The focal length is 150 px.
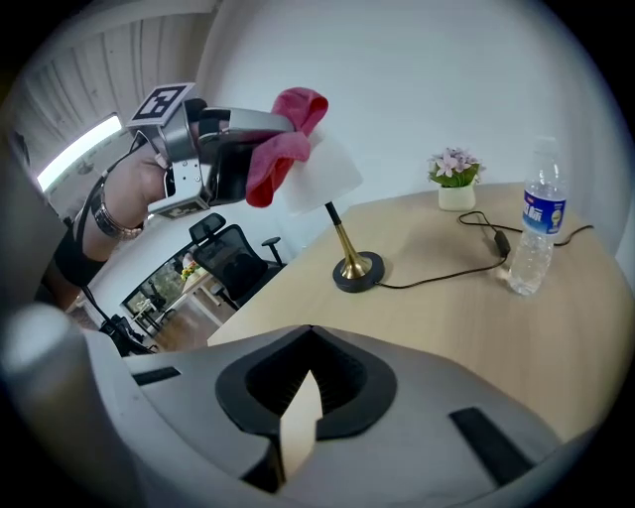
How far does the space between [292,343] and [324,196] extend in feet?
0.682

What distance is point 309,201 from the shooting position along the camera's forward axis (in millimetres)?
237

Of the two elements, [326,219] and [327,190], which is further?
[326,219]

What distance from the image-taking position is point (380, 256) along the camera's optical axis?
39.8cm

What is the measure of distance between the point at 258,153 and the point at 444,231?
47.5 cm

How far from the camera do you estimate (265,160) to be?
136 mm

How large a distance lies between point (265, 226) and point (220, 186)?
5.756ft

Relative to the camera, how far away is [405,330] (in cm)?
21.0

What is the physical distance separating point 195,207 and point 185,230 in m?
3.179

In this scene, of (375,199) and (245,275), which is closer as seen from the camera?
(375,199)

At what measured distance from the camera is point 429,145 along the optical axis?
0.478 m

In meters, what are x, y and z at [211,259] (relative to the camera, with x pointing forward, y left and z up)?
(1.076, 0.838, -0.088)

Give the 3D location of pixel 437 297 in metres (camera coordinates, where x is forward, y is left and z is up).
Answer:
(0.223, -0.228, -0.090)

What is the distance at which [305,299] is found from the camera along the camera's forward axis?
398 millimetres

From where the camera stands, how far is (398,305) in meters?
0.256

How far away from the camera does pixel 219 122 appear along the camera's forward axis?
110 mm

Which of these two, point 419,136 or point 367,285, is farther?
point 419,136

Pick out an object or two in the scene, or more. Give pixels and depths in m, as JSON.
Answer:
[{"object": "shade", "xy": [327, 174], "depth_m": 0.219}, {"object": "cloth", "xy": [282, 140], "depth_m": 0.129}]
